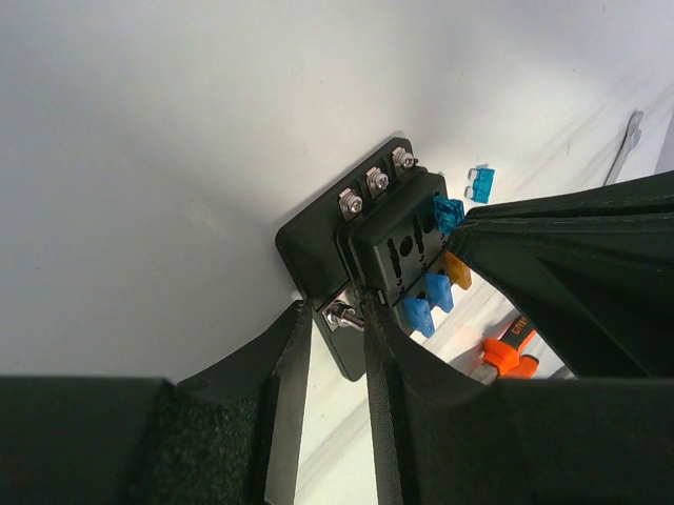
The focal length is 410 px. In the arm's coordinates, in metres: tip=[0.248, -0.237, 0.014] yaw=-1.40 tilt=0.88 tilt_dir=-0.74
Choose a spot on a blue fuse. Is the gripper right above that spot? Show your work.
Blue fuse: pixel (417, 309)
Where the gripper would land: (315, 301)
Gap right in the image ≈ 0.031 m
Gap up in the image ≈ -0.006 m
Image right, in the arm's axes = (cos(yaw), sin(yaw)) = (cos(-1.40), sin(-1.40)) = (0.170, -0.985)
Image up, in the arm's axes = (-sin(yaw), cos(yaw)) = (0.985, 0.170)
Move = gap right * image right + gap up * image up = 0.031 * (0.170, -0.985) + (-0.006) * (0.985, 0.170) = (-0.001, -0.032) m
New position = tip + move = (0.248, -0.237) + (-0.001, -0.032) = (0.247, -0.269) m
Length of the move = sqrt((-0.001)^2 + (-0.032)^2) = 0.032 m
Lined up (within 0.02 m)? 0.032 >= 0.02, so no
